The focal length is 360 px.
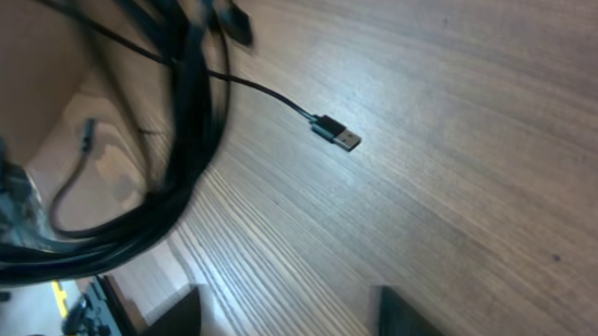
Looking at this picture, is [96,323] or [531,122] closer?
[531,122]

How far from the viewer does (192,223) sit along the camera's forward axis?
1.529 ft

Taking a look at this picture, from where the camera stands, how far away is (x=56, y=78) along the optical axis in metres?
0.698

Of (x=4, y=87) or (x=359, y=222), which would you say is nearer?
(x=359, y=222)

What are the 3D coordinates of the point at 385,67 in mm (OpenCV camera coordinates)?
(98, -114, 401)

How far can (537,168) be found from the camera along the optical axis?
303mm

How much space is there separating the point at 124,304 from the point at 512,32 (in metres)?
0.570

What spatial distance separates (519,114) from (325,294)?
250 millimetres

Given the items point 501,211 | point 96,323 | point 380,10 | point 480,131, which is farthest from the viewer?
point 96,323

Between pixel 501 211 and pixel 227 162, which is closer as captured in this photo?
pixel 501 211

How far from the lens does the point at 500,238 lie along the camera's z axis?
0.984ft

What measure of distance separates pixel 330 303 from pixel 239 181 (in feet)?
0.615

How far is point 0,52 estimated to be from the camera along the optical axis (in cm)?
62.3

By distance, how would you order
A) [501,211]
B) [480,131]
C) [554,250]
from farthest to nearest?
1. [480,131]
2. [501,211]
3. [554,250]

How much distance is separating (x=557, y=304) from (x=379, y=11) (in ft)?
1.144

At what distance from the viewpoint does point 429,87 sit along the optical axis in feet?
1.213

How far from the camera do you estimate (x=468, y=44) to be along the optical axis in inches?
14.32

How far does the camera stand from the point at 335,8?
462 millimetres

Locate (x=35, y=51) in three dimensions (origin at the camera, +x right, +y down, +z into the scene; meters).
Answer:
(-0.494, -0.218, 0.655)

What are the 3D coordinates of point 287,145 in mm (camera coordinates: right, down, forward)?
(-14, -27, 432)

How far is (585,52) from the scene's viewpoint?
312 mm

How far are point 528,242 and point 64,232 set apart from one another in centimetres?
66.9

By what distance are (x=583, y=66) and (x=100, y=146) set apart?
0.679m
